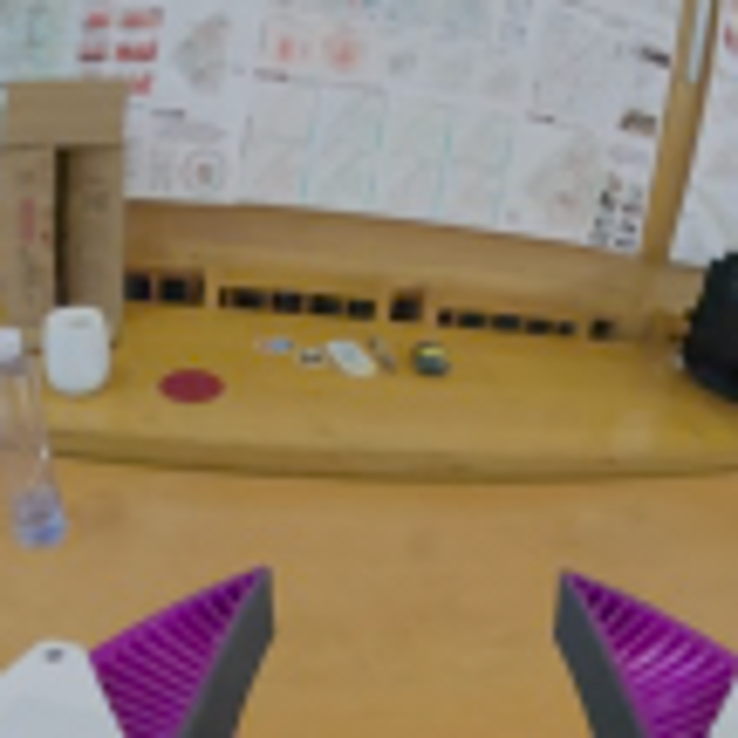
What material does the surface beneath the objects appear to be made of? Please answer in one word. Wood
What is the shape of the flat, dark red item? The flat, dark red item appears to be round, like a disc.
Which has the larger distance to the camera, the cardboard box near [64, 174] or the point at [112, 468]? Use a full sentence. Depth comparison of the cardboard box near [64, 174] and the point at [112, 468]: the farther is the cardboard box near [64, 174].
Compared with the spot near [406, 550], is the point at [263, 310] farther from the camera? Return a boolean. True
what depth is the point at [700, 181] at
Answer in mm. Use a full sentence. Relative to the camera, the point at [700, 181] sits at a depth of 1137 mm.
What's the distance from my viewpoint to the white cup near [78, 351]? Answer in mm. Use a full sentence. In this image, the depth of the white cup near [78, 351] is roughly 702 mm.
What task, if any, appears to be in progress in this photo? None evident; the gripper is open and empty
